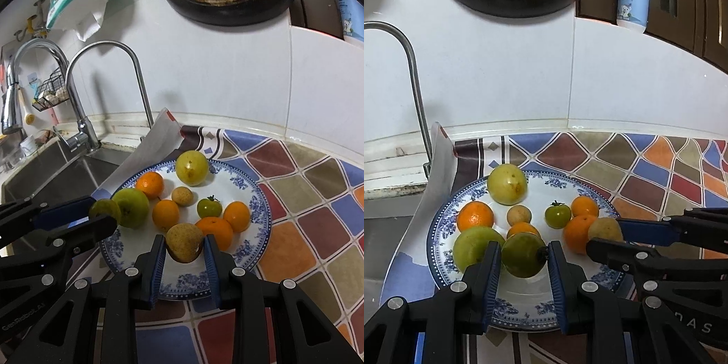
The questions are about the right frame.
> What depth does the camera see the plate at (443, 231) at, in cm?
20.7 centimeters
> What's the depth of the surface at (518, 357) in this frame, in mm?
123 millimeters
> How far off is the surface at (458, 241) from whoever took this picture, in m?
0.161 meters
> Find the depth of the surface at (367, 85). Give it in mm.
234 millimeters
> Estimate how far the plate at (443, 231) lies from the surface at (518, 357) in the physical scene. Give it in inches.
5.9 inches
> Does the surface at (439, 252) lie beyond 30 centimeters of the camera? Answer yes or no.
no
